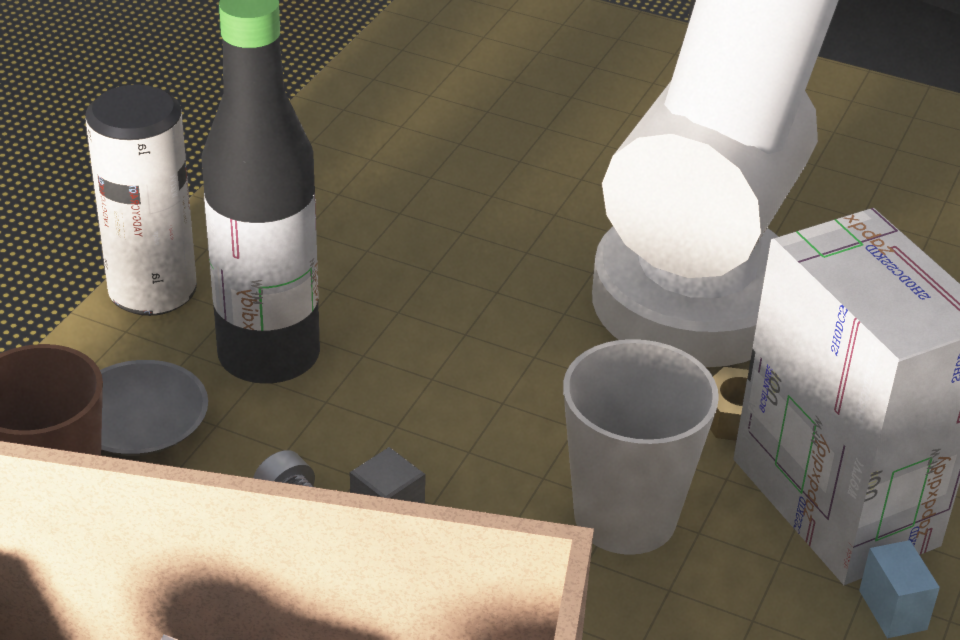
From the camera's viewpoint, the farther of the box at (855, 391) and the can at (142, 198) is the can.
From the camera's viewpoint, the farther of the bottle at (260, 207) and the spot at pixel (376, 19) is the spot at pixel (376, 19).
From the camera's viewpoint, the farther of the spot at pixel (154, 6) and the spot at pixel (792, 373) is the spot at pixel (154, 6).
From the camera's viewpoint, the farther of the spot at pixel (358, 13) and the bowl at (149, 406) is the spot at pixel (358, 13).
The distance from the camera to the spot at pixel (630, 193) is 39.3 in.
Looking through the camera, the spot at pixel (730, 340) is about 40.6 in away.
